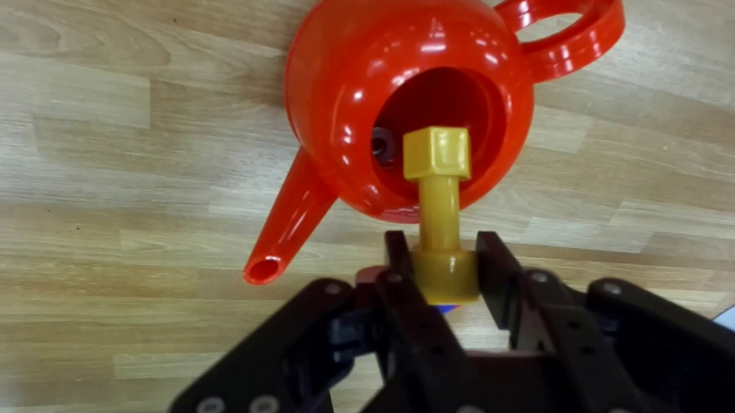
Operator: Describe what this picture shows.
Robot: A black gripper holds a yellow dumbbell-shaped piece near the round opening of a red spouted container on a wood-patterned surface.
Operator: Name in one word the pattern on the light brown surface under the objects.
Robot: Woodgrain
Operator: Depth of point 304,203 from the viewer (mm)? A rough figure will do.
Robot: 174 mm.
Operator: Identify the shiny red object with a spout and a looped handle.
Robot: A watering can or teapot
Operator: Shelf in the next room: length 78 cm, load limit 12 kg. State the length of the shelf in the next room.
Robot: The shelf in the next room is 78 cm long.
Operator: What is the distance between the camera and point 313,93 (mm)? A rough figure will do.
Robot: 161 mm.
Operator: What depth does the camera see the yellow toy dumbbell seen at 440,213 at (mm)? A rough figure will do.
Robot: 159 mm.
